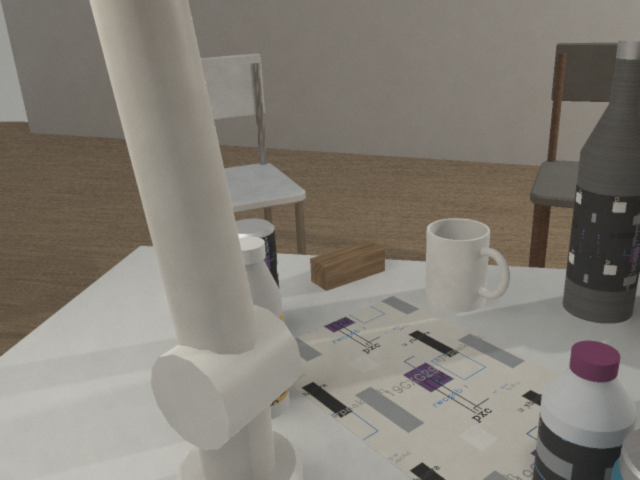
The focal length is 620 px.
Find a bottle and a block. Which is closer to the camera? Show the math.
Bottle: at (608, 205), depth ≈ 64.5 cm
Block: at (347, 265), depth ≈ 80.5 cm
Comparison: 64.5 < 80.5
Answer: bottle
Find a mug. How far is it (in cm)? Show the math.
Position in the image: (461, 265)
Edge pixels: (467, 219), (467, 311)
Span in pixels = 311 − 219 = 92 px
Physical span ≈ 11.3 cm
Depth = focal length × physical span / span in pixels = 620 × 11.3 / 92 = 76.2 cm
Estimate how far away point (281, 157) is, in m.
4.16
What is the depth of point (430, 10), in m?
3.63
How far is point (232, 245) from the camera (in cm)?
39.4
